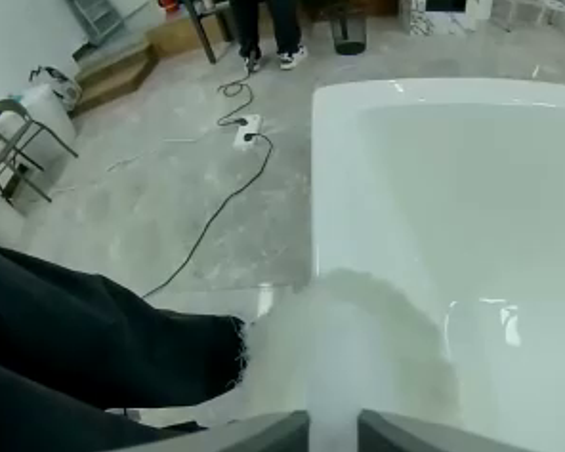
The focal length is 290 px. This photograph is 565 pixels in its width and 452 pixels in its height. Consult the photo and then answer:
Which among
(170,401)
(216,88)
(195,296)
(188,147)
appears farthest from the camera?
(216,88)

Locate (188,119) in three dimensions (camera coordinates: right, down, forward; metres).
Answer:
(-0.536, -0.604, 1.617)

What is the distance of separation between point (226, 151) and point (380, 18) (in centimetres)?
170.7

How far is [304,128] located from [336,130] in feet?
3.302

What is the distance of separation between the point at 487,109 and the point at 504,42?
199.6cm

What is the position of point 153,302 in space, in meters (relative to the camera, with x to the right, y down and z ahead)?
(-0.456, 0.253, 0.964)

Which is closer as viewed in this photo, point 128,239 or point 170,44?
point 128,239

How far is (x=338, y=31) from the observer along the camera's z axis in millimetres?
1691

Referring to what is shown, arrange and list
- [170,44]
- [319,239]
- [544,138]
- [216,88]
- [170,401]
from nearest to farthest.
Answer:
[319,239]
[544,138]
[170,401]
[216,88]
[170,44]

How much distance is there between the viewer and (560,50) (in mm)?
1343

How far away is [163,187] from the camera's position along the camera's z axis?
1304 millimetres

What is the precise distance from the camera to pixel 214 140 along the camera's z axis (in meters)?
1.401

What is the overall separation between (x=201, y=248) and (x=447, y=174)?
0.852 meters

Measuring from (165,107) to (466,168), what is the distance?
1.890 meters

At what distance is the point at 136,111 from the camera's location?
6.319 feet

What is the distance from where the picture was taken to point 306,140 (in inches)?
47.94

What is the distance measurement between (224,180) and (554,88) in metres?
1.100

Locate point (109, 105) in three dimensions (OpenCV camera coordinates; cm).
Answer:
(-140.1, -98.9, 219.9)

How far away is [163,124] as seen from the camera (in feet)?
5.473

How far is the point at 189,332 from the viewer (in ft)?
1.528

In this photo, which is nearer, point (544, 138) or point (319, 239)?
point (319, 239)

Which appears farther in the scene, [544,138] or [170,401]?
[170,401]

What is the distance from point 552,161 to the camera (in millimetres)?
327
